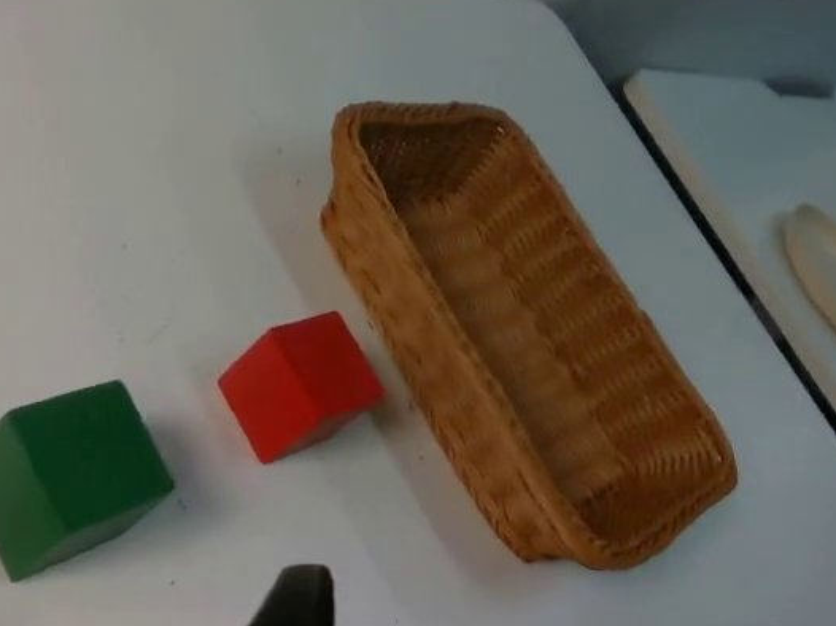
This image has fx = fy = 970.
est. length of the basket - 0.30 m
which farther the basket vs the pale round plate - The pale round plate
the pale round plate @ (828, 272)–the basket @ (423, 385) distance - 0.78 m
